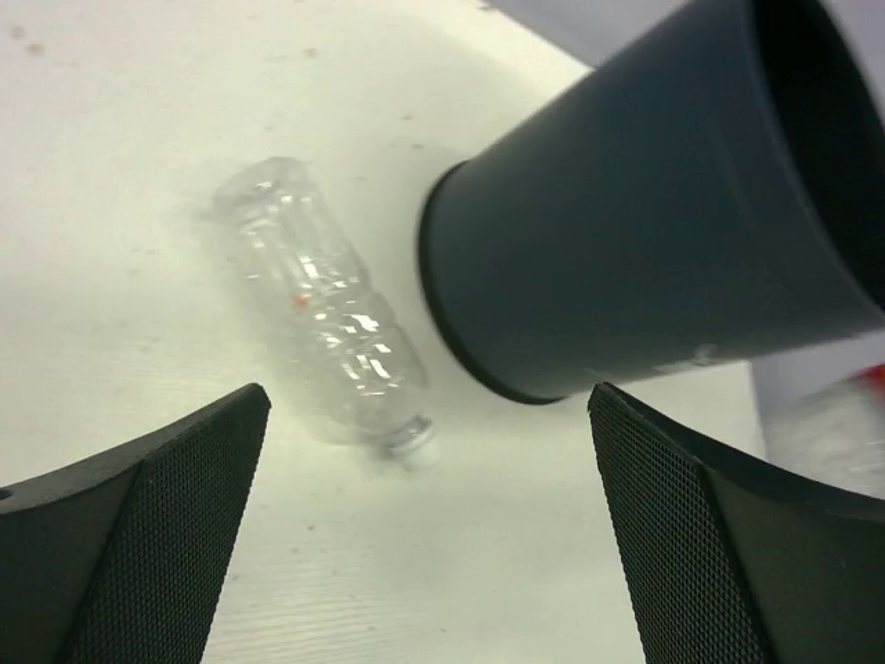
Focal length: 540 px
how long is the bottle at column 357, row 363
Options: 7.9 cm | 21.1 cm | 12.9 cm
21.1 cm
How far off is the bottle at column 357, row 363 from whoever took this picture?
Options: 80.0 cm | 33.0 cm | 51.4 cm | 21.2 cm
33.0 cm
